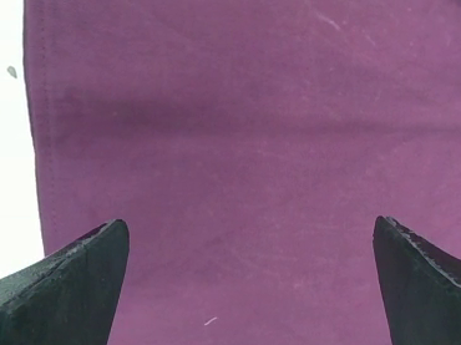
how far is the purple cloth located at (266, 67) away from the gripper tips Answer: 3.6 inches
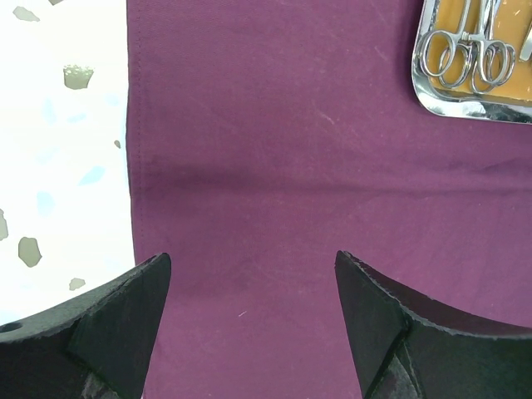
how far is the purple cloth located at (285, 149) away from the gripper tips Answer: 3.7 inches
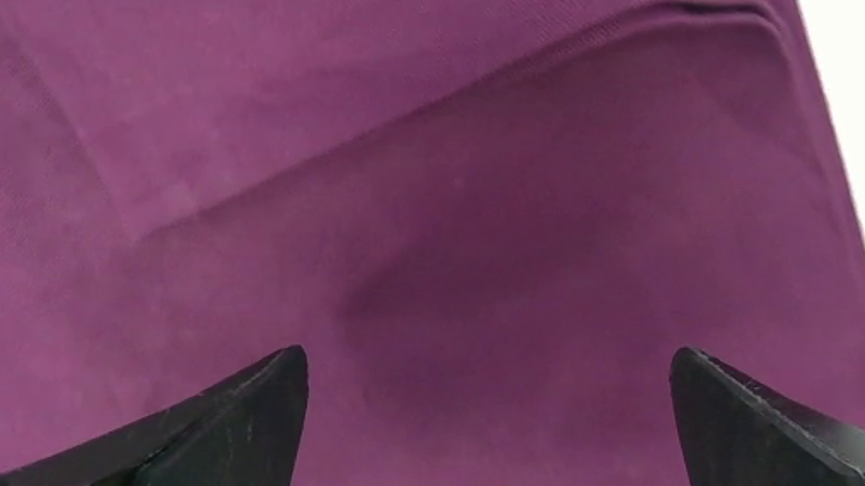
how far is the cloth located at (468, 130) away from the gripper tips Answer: 2.1 inches
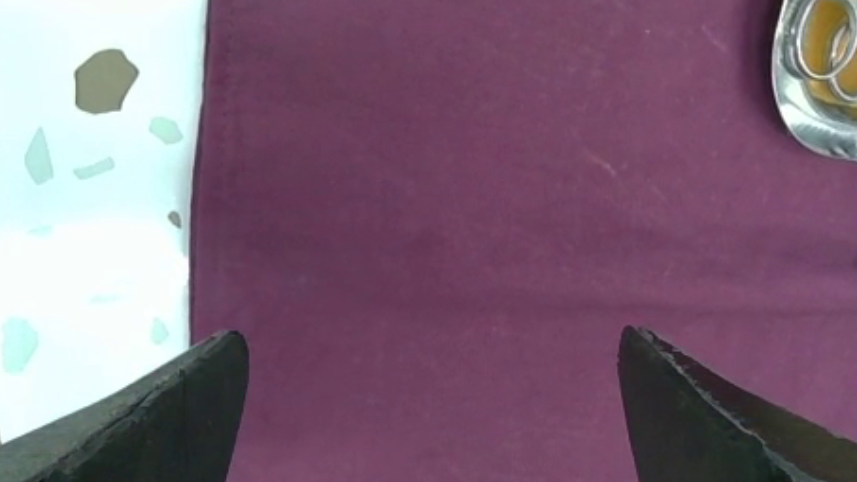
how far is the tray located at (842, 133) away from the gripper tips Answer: 6.7 inches
